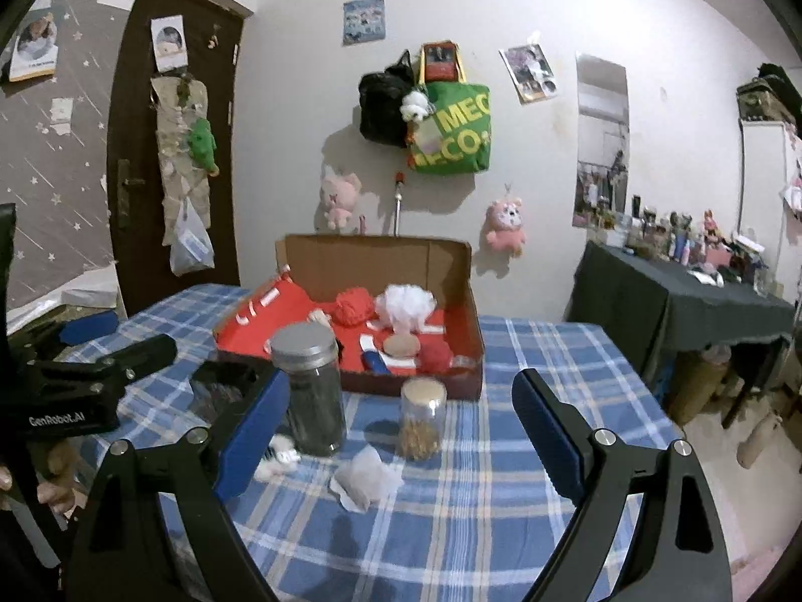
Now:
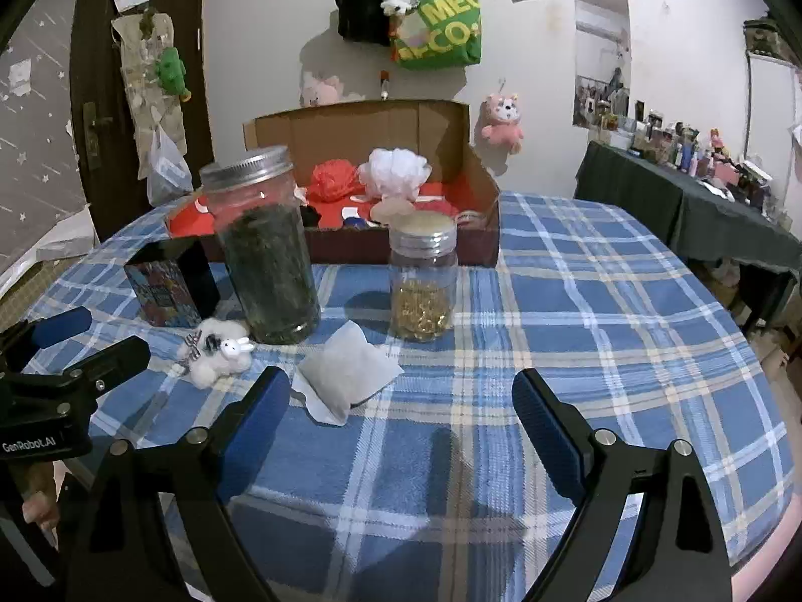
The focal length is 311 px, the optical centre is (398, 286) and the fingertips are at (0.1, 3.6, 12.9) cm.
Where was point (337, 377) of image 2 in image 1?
[361, 483]
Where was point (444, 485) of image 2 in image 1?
[426, 551]
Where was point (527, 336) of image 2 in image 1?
[492, 460]
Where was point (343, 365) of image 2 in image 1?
[365, 475]
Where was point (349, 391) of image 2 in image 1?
[369, 492]
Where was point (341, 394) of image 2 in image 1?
[363, 494]
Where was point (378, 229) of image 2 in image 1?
[391, 376]
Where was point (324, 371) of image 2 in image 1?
[352, 478]
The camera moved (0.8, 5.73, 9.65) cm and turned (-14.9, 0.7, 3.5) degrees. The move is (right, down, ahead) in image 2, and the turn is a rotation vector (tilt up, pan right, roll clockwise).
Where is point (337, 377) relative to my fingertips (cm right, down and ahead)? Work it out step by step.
Same point in image 1: (361, 483)
Lens distortion: significant, but it mostly cancels in the depth
Without the rotation = (361, 483) rotated by (14.9, -0.7, -3.5) degrees = (370, 386)
Shift in x = 370 - 337 = 33 px
Pixels from centre = 370 - 398 = -28 px
Depth = (focal length × move right - pixels from centre × move ahead) / shift = (311 × 0.8 - (-28) × 9.65) / 33 = (248.8 - (-270.2)) / 33 = 519 / 33 = 15.7 cm
Right of the camera ≈ -3.3 cm
Down from the camera ≈ 4.8 cm
Offset = (right, down, depth) - fingertips = (-3.3, 4.8, 15.7) - (0.1, 3.6, 12.9) = (-3.4, 1.2, 2.8) cm
Would closing now pinch that exact spot? no
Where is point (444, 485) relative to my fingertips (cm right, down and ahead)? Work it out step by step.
Same point in image 1: (426, 551)
Lens distortion: too large to triangulate
Depth by eye ≈ 12.3 cm
Right of the camera ≈ 2.2 cm
Down from the camera ≈ 9.3 cm
Offset = (right, down, depth) - fingertips = (2.2, 9.3, 12.3) - (0.1, 3.6, 12.9) = (2.1, 5.7, -0.6) cm
Would closing now pinch that exact spot? no
